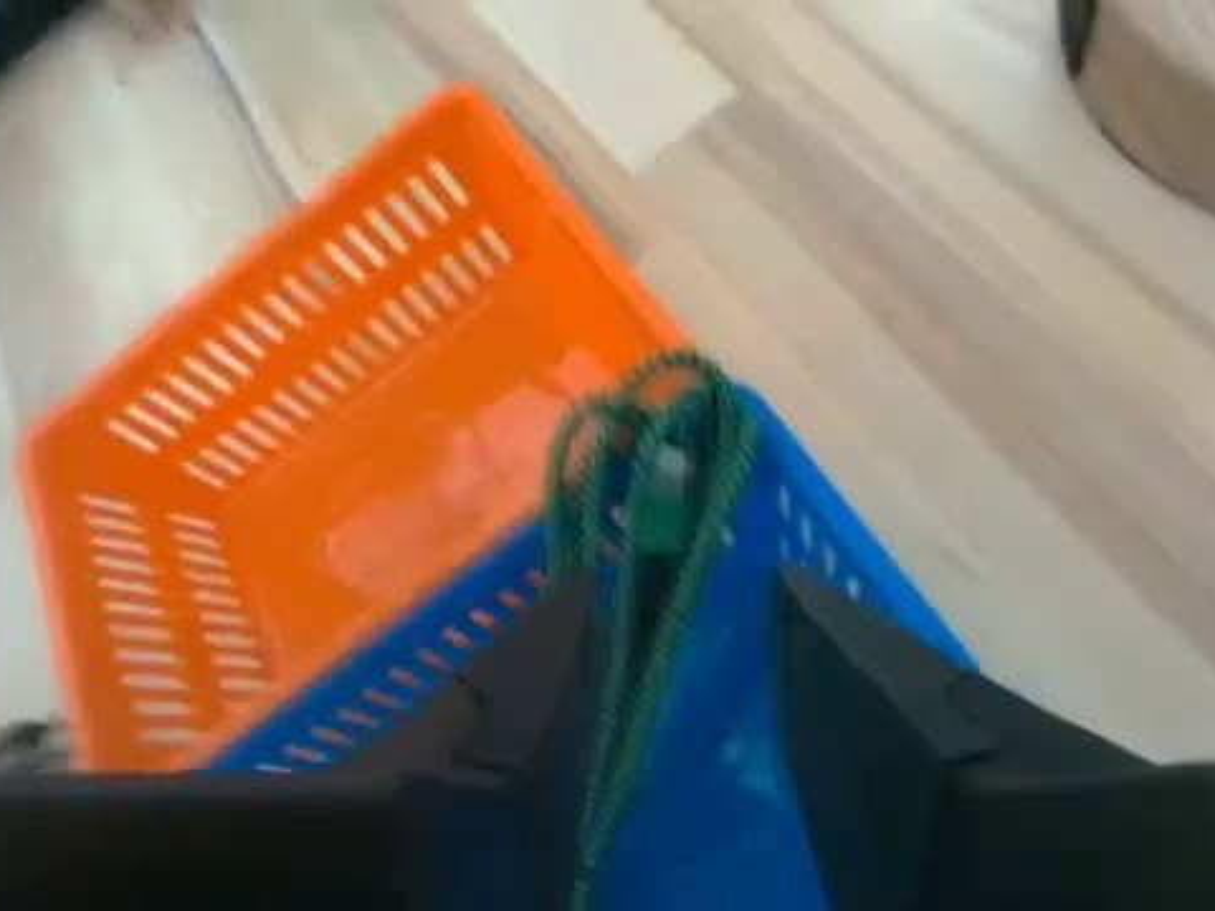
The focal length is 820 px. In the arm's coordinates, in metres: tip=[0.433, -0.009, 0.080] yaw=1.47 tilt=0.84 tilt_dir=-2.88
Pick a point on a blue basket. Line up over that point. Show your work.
Blue basket: pixel (712, 851)
Spot straight below the gripper: (798, 688)
Gap right in the image ≈ -0.021 m
Gap up in the image ≈ -0.032 m
Image right, in the arm's axes = (cos(yaw), sin(yaw)) = (cos(1.47), sin(1.47)) = (0.101, 0.995)
Image up, in the arm's axes = (-sin(yaw), cos(yaw)) = (-0.995, 0.101)
Move = gap right × image right + gap up × image up = -0.021 × (0.101, 0.995) + (-0.032) × (-0.995, 0.101) = (0.030, -0.024) m
Target = tip + move = (0.433, -0.009) + (0.030, -0.024) = (0.463, -0.033) m
Distance to move = √(0.030² + (-0.024)²) = 0.038 m
Lined up to begin with (within 0.02 m)? 0.038 ≥ 0.02, so no
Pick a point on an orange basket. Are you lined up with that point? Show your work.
Orange basket: pixel (287, 464)
Spot straight below the gripper: (798, 688)
Gap right in the image ≈ -0.147 m
Gap up in the image ≈ 0.074 m
Image right, in the arm's axes = (cos(yaw), sin(yaw)) = (cos(1.47), sin(1.47)) = (0.101, 0.995)
Image up, in the arm's axes = (-sin(yaw), cos(yaw)) = (-0.995, 0.101)
Move = gap right × image right + gap up × image up = -0.147 × (0.101, 0.995) + 0.074 × (-0.995, 0.101) = (-0.088, -0.139) m
Target = tip + move = (0.433, -0.009) + (-0.088, -0.139) = (0.345, -0.148) m
Distance to move = √((-0.088)² + (-0.139)²) = 0.165 m
Lined up (within 0.02 m)? 0.165 ≥ 0.02, so no
